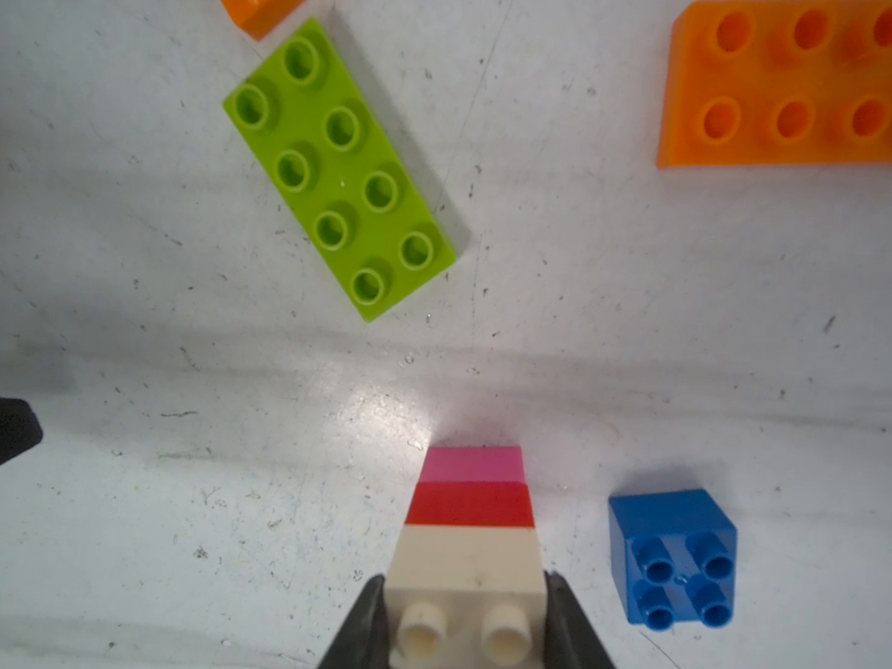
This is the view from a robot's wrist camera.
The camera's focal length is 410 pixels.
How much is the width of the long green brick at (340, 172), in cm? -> That'd be about 3.1cm.
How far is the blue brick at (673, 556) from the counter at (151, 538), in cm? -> My estimate is 18.3cm.
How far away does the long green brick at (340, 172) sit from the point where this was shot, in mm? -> Depth: 107mm.
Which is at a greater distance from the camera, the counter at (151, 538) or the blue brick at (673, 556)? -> I think the counter.
